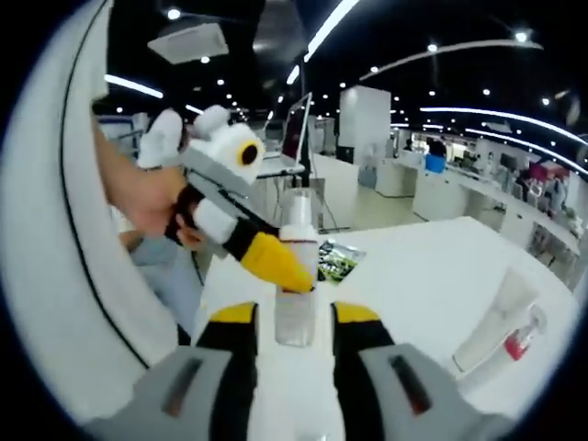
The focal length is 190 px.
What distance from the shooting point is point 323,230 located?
84.85 inches

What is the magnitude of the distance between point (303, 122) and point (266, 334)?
1.796ft

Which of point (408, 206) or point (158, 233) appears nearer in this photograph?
point (158, 233)

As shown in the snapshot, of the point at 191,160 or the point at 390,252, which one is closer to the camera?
the point at 191,160

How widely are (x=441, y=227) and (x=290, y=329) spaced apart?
0.754 m

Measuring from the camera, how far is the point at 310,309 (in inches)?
4.68

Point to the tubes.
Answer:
[500,323]

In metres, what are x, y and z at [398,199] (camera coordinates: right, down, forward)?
(1.974, -0.354, 3.306)

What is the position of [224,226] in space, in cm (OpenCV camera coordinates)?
(-4.7, 0.5, 12.3)

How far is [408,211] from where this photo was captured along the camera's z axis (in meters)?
2.735

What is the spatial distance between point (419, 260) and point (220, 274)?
499mm

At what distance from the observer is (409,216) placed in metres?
2.545

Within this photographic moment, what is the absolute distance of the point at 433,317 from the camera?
25.2 centimetres

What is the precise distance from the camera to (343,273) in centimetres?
40.3

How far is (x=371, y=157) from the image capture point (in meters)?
3.873

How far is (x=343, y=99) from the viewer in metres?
4.180

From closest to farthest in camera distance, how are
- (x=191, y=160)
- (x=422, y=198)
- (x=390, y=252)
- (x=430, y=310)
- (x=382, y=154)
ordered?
(x=191, y=160) < (x=430, y=310) < (x=390, y=252) < (x=422, y=198) < (x=382, y=154)

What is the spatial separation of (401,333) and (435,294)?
142 mm
